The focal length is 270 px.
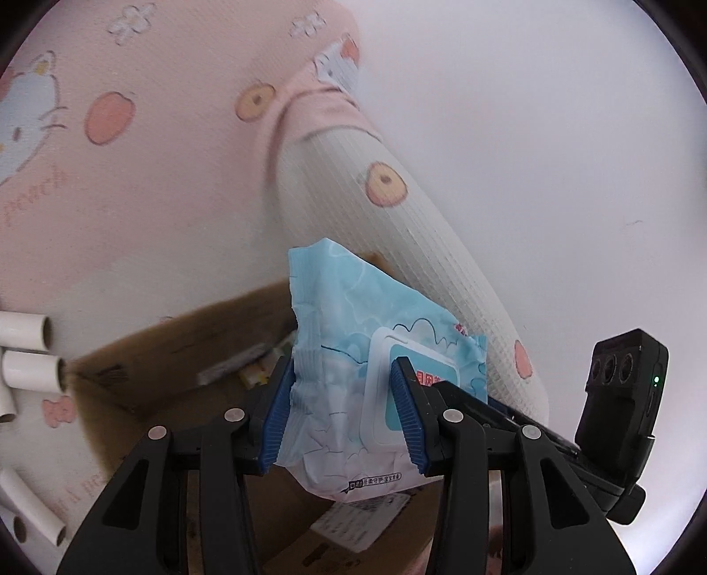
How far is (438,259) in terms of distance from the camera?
291mm

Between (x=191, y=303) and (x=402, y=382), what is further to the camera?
(x=191, y=303)

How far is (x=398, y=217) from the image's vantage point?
29.7 centimetres

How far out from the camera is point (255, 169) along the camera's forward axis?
364 mm

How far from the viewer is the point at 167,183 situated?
294 mm

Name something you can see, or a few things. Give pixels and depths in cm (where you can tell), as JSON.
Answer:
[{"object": "open brown cardboard box", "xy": [186, 341]}, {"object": "pink Hello Kitty bed sheet", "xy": [146, 186], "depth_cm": 27.0}, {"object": "long white bolster pillow", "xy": [398, 248], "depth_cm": 29.9}]

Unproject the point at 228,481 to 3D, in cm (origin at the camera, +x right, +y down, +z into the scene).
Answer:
(-3.0, 4.6, 5.1)

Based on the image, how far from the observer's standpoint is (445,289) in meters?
0.288

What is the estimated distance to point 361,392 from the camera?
120 mm

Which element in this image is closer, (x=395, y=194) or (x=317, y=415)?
(x=317, y=415)

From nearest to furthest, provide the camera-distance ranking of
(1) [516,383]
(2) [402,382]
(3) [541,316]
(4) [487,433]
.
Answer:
(4) [487,433] < (2) [402,382] < (1) [516,383] < (3) [541,316]

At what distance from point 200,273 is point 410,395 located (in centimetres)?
35.4

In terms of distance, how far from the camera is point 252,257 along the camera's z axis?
1.325 feet

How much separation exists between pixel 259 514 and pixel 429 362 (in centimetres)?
26.9

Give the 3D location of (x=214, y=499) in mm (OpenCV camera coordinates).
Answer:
(-32, 48, 45)

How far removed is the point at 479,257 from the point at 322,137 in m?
0.300

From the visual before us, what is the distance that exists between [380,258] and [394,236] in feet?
0.100

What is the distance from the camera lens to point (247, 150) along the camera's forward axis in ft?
1.132
